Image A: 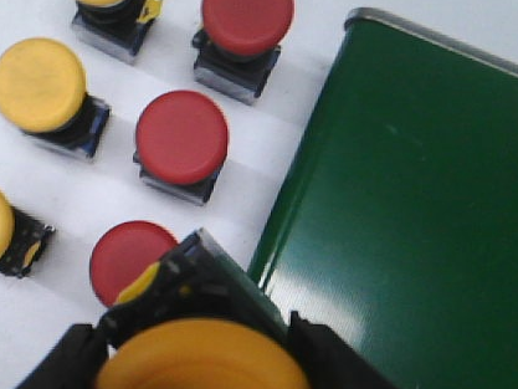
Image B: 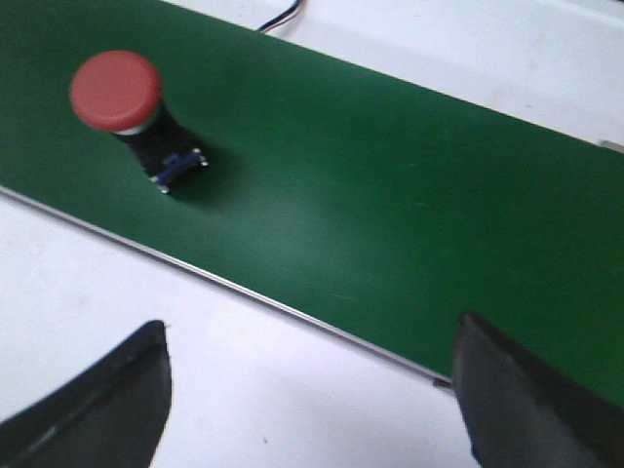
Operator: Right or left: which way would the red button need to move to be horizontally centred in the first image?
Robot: right
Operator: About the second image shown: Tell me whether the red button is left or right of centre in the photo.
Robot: left
